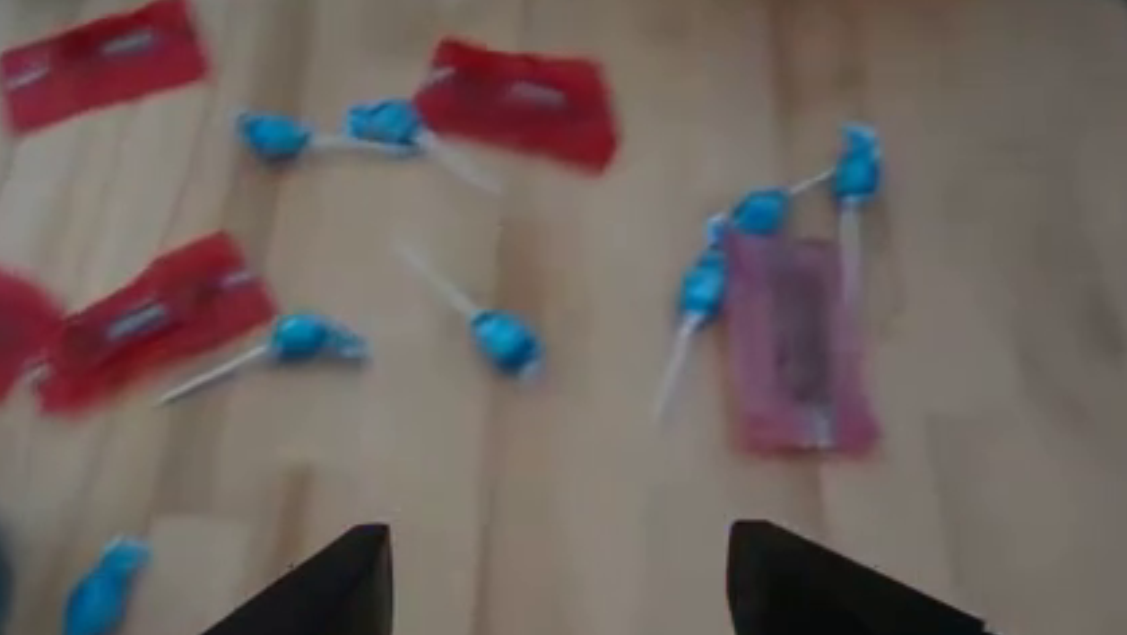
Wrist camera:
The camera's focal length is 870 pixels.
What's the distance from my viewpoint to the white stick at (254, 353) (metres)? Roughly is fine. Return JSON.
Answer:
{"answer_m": 0.39}
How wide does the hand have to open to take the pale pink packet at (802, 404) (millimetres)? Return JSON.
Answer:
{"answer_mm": 58}
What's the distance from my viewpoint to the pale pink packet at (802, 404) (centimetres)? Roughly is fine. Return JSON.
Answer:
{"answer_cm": 37}
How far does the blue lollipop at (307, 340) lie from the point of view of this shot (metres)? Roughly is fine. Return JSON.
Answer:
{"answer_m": 0.38}
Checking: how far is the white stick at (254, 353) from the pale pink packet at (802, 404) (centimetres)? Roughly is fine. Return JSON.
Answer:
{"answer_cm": 24}
